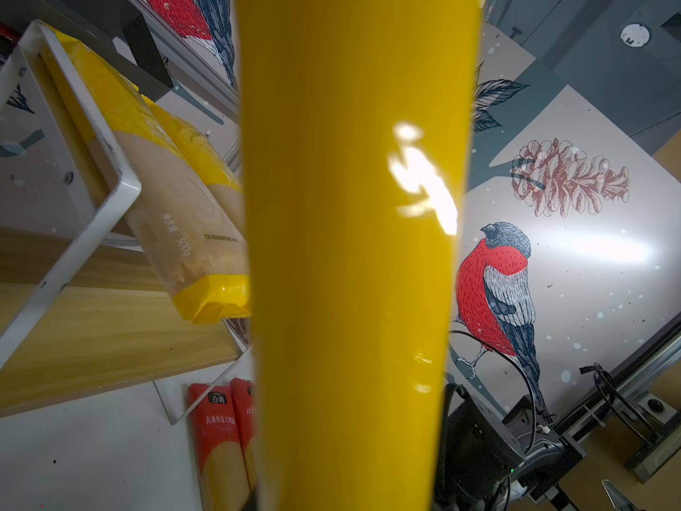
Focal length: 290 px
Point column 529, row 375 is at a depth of sixty-nine centimetres.
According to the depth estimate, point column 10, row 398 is twenty-one centimetres from the camera.
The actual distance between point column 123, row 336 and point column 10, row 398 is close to eleven centimetres.
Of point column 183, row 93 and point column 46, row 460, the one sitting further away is point column 183, row 93.
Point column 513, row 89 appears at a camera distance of sixty-five centimetres.
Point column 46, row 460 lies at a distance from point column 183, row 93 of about fifty-eight centimetres.
